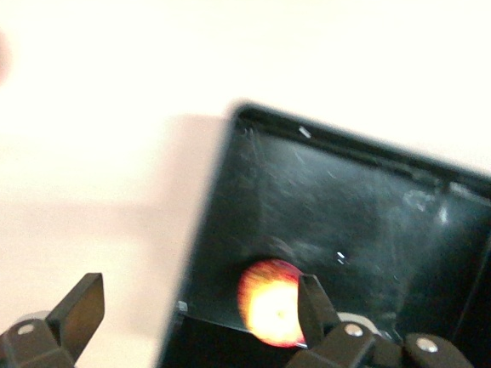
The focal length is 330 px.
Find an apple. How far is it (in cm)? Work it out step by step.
Pixel: (268, 285)
Endpoints: (268, 259), (271, 344)
Size in pixels = sqrt((271 - 268)^2 + (344 - 259)^2) = 85 px
Physical size: about 7.8 cm
Depth = focal length * physical size / size in pixels = 330 * 7.8 / 85 = 30.3 cm
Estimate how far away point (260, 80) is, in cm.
32.4
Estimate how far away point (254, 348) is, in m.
0.35
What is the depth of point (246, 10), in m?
0.32
